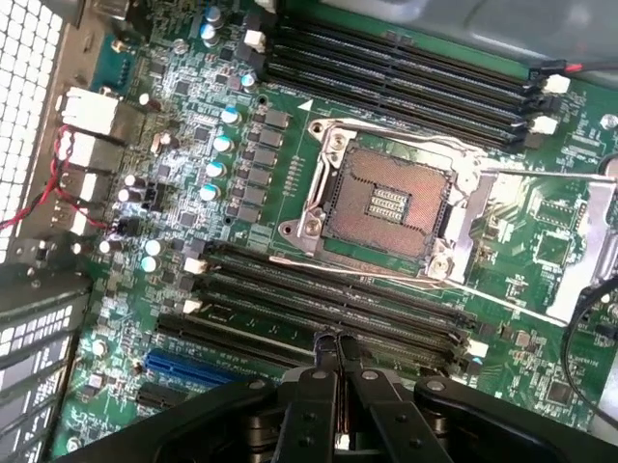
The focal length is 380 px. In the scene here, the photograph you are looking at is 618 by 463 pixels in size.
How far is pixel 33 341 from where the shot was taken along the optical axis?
17.4 cm

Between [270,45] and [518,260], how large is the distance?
17.1 centimetres

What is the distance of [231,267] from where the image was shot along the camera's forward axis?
202mm

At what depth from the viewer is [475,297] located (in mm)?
205

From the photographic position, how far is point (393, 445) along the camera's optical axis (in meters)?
0.072

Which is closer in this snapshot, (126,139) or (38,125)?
(38,125)

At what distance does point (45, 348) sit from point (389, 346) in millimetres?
175

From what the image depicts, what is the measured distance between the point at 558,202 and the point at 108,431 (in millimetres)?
280

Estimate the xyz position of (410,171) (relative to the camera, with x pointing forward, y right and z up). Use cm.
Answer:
(20.0, 5.4, 3.4)

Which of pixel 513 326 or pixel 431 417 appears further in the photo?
pixel 513 326

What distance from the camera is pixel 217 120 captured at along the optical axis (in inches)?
8.01

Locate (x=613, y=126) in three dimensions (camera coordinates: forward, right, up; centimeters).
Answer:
(19.7, 16.0, 5.7)

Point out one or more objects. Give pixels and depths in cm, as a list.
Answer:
- green motherboard (194, 126): 20.4 cm
- bare CPU socket (386, 206): 20.3 cm

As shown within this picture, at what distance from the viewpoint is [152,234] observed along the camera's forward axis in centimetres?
20.8

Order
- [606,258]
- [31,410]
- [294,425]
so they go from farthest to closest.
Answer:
1. [31,410]
2. [606,258]
3. [294,425]

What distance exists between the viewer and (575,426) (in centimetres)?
20.7

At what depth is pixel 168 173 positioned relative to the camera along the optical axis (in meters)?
0.205

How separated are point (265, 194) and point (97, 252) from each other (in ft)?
0.327
